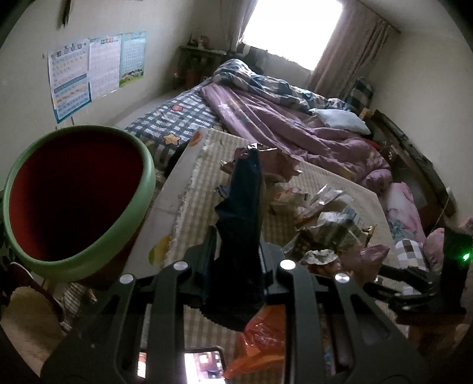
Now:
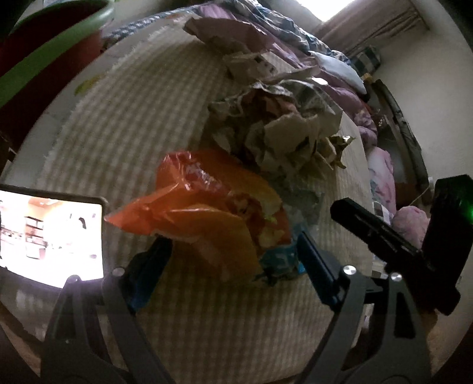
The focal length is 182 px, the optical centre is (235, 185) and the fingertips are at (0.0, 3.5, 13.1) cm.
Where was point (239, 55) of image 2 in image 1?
[279, 197]
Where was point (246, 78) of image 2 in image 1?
[286, 211]
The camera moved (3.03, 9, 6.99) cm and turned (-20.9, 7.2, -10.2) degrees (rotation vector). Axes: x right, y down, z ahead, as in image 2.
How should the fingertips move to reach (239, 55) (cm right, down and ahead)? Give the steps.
Same point in image 1: (279, 197)
Lens distortion: too large to triangulate
Estimated depth ≈ 18.7 cm
Right of the camera ≈ 0.4 cm
Down from the camera ≈ -16.4 cm
From the fingertips = (right, down, depth) − fingertips = (0.4, -16.4, 18.7) − (0.0, 3.5, 13.1) = (0.4, -19.9, 5.6) cm
Would closing now pinch that exact spot? no
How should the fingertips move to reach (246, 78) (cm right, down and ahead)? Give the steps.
Same point in image 1: (286, 211)
Lens distortion: too large to triangulate
Estimated depth ≈ 20.9 cm
Right of the camera ≈ 1.3 cm
Down from the camera ≈ -14.0 cm
From the fingertips = (right, down, depth) − fingertips = (1.3, -14.0, 20.9) − (0.0, 3.5, 13.1) = (1.3, -17.5, 7.8) cm
Would closing now pinch that exact spot? no
